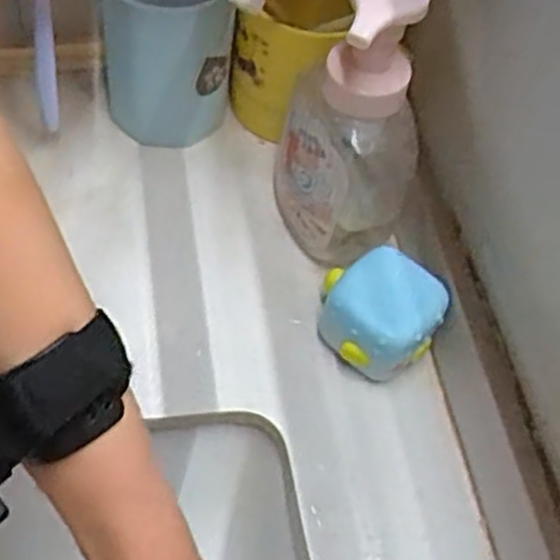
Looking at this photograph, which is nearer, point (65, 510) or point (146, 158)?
point (65, 510)

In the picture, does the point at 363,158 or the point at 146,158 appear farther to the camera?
the point at 146,158

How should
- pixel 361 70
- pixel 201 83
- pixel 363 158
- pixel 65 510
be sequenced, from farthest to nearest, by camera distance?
pixel 201 83 → pixel 363 158 → pixel 361 70 → pixel 65 510

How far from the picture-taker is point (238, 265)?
48.3 cm

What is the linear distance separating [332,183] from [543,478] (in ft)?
0.582

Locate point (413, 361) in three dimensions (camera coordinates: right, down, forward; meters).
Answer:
(0.071, 0.043, 0.434)

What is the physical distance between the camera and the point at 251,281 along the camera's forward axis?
0.475 meters

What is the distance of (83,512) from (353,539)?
0.166 metres

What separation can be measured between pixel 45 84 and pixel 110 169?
8.1 centimetres

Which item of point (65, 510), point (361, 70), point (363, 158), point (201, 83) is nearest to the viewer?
point (65, 510)

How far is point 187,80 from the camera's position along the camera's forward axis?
47.7 cm

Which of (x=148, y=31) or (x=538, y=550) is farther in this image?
(x=148, y=31)

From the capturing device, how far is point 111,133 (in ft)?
1.697

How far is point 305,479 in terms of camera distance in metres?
0.407

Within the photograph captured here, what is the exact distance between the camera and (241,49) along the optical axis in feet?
1.563

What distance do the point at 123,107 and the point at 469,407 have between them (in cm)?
28.0

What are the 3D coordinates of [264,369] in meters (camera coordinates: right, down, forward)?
(-0.009, 0.049, 0.442)

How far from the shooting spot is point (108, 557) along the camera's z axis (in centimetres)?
27.8

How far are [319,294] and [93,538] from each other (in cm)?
22.4

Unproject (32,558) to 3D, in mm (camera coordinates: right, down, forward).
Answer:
(-147, 164, 463)

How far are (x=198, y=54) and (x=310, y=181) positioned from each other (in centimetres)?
10.1

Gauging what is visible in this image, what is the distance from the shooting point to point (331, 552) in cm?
39.0

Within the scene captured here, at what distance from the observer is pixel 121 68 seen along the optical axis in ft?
1.576
